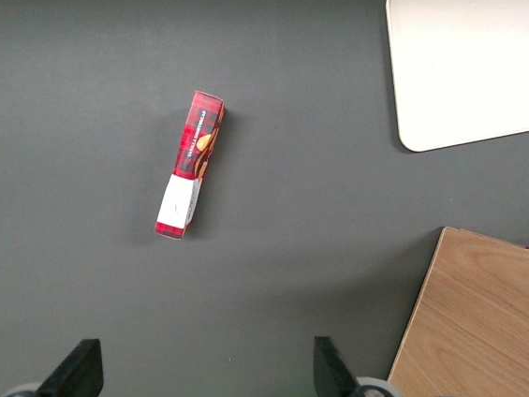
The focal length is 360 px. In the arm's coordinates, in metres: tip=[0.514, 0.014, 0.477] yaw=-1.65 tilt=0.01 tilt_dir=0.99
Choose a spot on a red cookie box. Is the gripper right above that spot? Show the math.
Red cookie box: pixel (189, 165)
Spot straight below the gripper: (225, 210)
Offset right in the picture ≈ -0.046 m
Offset up in the picture ≈ 0.078 m
Picture right, in the arm's axes = (cos(yaw), sin(yaw)) = (cos(-1.65), sin(-1.65)) = (-0.079, -0.997)
Picture up, in the arm's axes = (-sin(yaw), cos(yaw)) = (0.997, -0.079)
Move = offset right × picture right + offset up × picture up = -0.046 × (-0.079, -0.997) + 0.078 × (0.997, -0.079) = (0.081, 0.040) m
Target = tip + move = (0.514, 0.014) + (0.081, 0.040) = (0.595, 0.054) m
Distance to move = √(0.081² + 0.040²) = 0.090 m
Lined up (within 0.02 m)? 0.090 ≥ 0.02, so no
